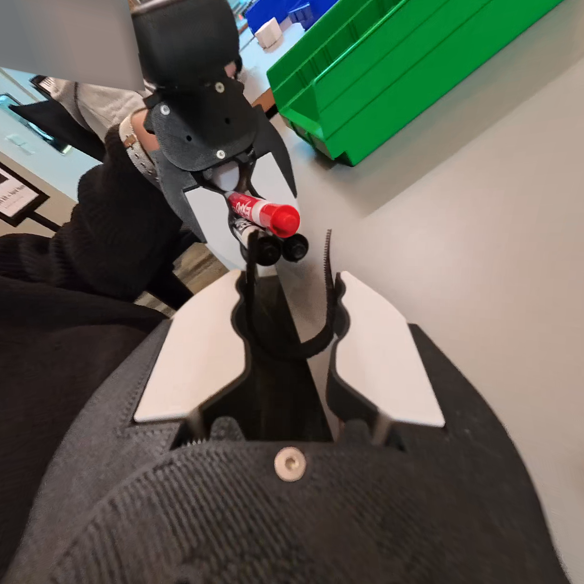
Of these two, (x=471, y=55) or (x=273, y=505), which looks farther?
(x=471, y=55)

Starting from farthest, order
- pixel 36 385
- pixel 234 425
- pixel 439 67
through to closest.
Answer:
pixel 439 67 → pixel 36 385 → pixel 234 425

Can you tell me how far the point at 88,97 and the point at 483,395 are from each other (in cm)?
116.2

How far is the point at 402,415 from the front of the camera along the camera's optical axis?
64 mm

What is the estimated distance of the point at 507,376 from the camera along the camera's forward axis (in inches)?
5.26

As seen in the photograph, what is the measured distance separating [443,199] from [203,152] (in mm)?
194

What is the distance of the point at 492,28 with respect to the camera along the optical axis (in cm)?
24.5

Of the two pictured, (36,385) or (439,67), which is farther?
(439,67)

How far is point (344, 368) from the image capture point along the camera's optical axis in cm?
7.6

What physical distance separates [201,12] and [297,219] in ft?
0.300

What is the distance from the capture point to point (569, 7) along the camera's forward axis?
24.1cm

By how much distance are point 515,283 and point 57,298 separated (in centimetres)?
40.8

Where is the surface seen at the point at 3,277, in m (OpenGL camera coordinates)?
(-0.317, 0.017, -0.282)

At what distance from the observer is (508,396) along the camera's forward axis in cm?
13.0

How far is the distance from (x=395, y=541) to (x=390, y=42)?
1.080 ft

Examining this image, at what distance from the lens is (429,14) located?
21.9 cm

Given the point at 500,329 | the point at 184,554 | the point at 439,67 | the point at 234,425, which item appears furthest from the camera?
the point at 439,67

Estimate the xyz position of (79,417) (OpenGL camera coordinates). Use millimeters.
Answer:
(-51, -30, -62)

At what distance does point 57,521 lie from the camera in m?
0.046

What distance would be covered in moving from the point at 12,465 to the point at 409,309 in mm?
297

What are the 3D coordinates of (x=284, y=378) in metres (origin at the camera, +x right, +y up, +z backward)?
(-0.007, -0.089, -0.266)

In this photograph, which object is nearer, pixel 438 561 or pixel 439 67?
pixel 438 561

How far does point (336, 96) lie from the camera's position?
0.795 ft
